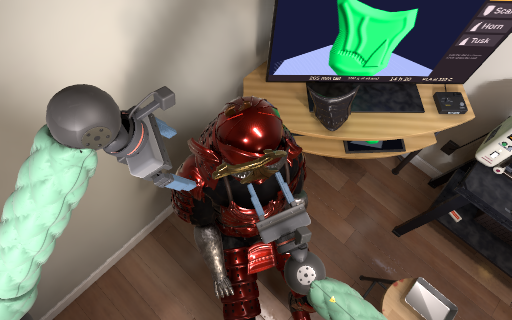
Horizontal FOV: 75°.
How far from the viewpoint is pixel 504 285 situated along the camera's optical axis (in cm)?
216.2

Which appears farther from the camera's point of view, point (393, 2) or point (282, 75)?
point (282, 75)

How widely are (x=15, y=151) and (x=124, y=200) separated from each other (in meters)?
0.73

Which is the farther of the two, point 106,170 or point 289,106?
point 289,106

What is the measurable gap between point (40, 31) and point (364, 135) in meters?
1.35

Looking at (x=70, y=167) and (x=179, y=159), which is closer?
(x=70, y=167)

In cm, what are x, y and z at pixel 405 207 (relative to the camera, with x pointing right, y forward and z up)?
(107.1, 237.3, -34.0)

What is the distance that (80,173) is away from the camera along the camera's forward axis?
0.44 m

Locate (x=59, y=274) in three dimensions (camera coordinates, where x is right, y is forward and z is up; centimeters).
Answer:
(-100.4, 169.2, -58.5)

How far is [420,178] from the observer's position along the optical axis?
2.48 meters

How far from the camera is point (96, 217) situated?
63.20 inches

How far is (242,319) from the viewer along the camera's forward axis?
1390 millimetres

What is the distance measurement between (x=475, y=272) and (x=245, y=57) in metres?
2.03

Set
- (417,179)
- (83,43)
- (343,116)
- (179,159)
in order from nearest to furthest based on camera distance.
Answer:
1. (83,43)
2. (343,116)
3. (179,159)
4. (417,179)

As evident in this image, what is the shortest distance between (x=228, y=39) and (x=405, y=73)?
883 mm

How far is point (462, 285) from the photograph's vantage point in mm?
2147

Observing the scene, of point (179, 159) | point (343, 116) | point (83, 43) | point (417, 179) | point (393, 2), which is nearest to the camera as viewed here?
point (83, 43)

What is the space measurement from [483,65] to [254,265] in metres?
1.54

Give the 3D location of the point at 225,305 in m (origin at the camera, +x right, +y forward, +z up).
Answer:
(-0.132, 1.434, -0.630)

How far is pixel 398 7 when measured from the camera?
1.29m

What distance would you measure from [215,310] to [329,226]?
92.0 cm

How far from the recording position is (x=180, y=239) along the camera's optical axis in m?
2.19

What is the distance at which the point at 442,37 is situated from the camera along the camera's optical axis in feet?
4.71
